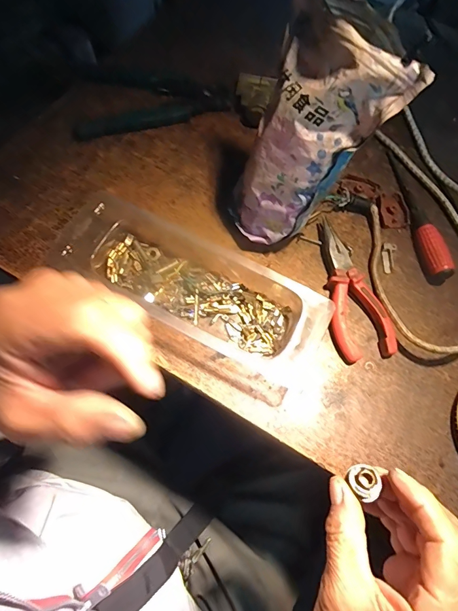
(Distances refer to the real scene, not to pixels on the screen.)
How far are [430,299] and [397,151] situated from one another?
18.7cm

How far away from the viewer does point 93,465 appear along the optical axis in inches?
21.29

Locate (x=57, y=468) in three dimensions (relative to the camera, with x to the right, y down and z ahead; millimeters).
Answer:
(-245, 232, 531)

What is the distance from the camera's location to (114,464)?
549 mm

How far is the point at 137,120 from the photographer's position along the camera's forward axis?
1.377 feet

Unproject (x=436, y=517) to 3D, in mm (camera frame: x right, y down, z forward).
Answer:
(114, 116, 204)

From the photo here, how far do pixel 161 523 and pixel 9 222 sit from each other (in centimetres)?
44.0

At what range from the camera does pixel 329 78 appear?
0.829 ft

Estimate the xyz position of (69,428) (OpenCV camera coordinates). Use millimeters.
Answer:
(-72, 56, 168)

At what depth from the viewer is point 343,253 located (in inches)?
14.51

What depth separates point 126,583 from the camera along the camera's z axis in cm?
37.1

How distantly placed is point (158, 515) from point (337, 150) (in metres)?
0.511

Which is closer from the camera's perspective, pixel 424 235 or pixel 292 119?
pixel 292 119

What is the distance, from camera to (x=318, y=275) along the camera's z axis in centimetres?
37.4

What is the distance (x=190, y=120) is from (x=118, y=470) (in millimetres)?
484

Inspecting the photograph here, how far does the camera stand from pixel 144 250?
14.21 inches

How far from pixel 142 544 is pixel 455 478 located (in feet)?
1.110

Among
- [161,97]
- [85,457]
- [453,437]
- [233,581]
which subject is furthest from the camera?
[85,457]

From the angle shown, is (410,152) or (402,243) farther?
(410,152)

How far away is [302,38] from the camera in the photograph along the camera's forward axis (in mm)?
274

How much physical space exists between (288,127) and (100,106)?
25.3cm

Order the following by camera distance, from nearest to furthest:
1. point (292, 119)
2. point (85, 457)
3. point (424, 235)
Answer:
point (292, 119), point (424, 235), point (85, 457)

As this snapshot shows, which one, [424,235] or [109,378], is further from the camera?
[424,235]
